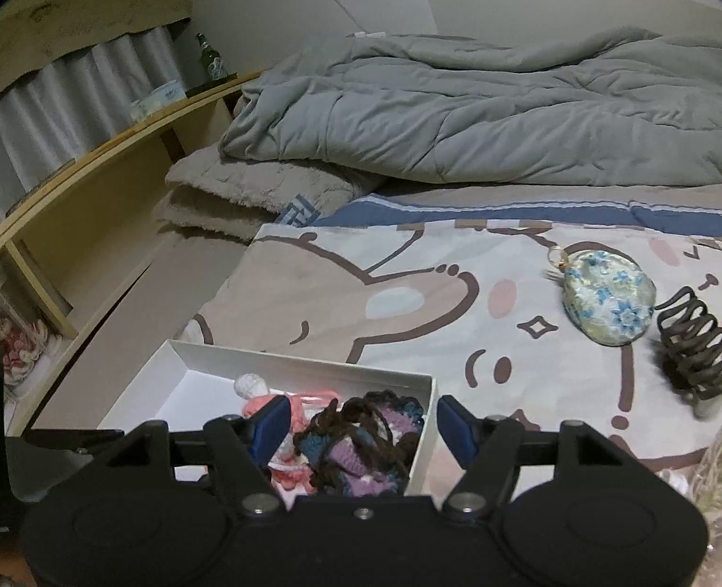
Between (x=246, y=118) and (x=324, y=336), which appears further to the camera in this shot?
(x=246, y=118)

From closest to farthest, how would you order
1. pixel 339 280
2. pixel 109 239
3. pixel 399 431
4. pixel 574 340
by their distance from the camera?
1. pixel 399 431
2. pixel 574 340
3. pixel 339 280
4. pixel 109 239

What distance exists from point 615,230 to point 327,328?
0.348 meters

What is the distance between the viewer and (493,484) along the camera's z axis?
5.8cm

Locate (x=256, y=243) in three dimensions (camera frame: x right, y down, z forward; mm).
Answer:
(-158, -77, 517)

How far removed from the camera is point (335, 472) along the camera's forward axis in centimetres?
19.3

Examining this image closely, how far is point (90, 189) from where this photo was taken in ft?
2.369

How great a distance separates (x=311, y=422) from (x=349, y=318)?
0.163m

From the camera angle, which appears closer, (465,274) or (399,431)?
(399,431)

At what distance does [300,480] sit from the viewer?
0.734 feet

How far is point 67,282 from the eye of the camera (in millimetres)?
674

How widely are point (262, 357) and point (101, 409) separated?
12.57 inches

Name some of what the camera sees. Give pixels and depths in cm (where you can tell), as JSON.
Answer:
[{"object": "grey duvet", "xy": [477, 109], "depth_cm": 52.2}, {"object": "bunny", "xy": [297, 414]}, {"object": "floral pouch", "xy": [605, 300], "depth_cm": 24.4}, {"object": "wooden shelf", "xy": [75, 185]}]

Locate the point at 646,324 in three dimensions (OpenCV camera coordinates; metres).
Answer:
(0.241, 0.021, 0.226)

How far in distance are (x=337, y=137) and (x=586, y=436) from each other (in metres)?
0.575

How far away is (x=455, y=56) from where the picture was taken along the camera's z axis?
0.662 m

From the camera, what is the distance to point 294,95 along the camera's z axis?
1.841 feet

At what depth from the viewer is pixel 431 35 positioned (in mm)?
777
